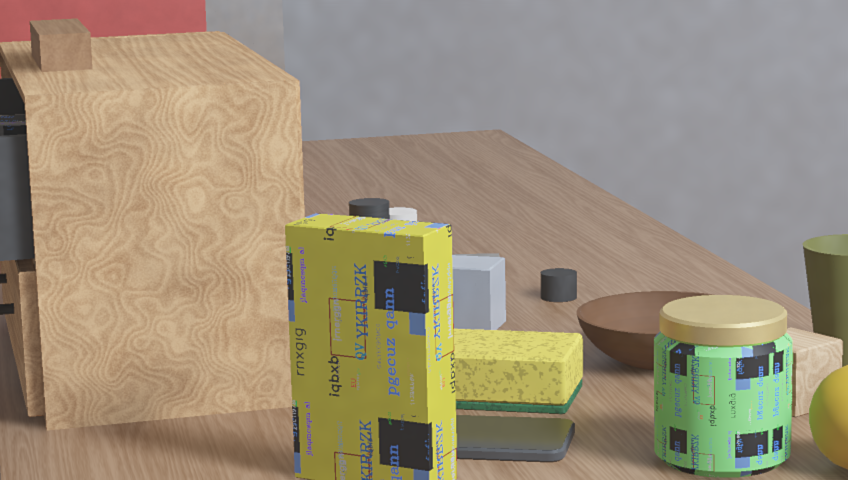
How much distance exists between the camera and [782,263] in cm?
484.8

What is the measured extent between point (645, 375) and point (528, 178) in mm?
819

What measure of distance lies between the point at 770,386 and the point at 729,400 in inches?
1.11

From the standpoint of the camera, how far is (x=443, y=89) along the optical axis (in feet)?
16.358

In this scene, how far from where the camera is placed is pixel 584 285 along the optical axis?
71.01 inches

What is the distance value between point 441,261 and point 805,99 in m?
3.623

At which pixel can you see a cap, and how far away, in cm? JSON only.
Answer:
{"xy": [558, 285], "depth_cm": 174.2}

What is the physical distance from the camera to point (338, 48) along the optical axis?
5.037m

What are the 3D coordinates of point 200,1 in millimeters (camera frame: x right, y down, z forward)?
(-333, -355, 3057)

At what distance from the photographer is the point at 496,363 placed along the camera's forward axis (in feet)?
4.694

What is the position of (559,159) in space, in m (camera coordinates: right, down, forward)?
(0.326, -0.194, 4.943)

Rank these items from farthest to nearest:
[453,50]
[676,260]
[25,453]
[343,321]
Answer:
[453,50], [676,260], [25,453], [343,321]

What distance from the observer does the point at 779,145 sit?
4792 mm

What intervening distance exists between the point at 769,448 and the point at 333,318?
0.285 metres

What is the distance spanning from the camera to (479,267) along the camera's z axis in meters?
1.637

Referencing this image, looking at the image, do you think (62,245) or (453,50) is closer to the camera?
(62,245)

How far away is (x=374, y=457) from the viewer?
4.188 ft

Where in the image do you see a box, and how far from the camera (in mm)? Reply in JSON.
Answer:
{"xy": [371, 348], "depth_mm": 1262}

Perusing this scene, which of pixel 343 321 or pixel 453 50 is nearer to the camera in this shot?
pixel 343 321
